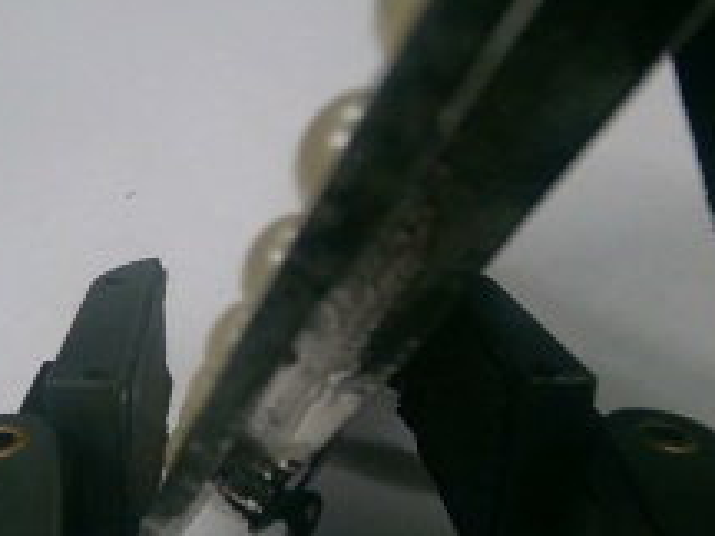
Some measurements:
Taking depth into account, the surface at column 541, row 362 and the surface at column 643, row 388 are 0.10 meters apart.
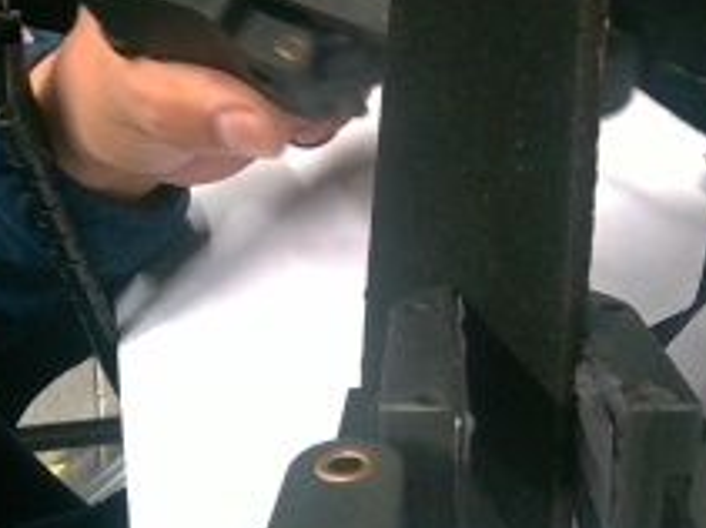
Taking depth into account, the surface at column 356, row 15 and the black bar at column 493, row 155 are 0.07 meters apart.
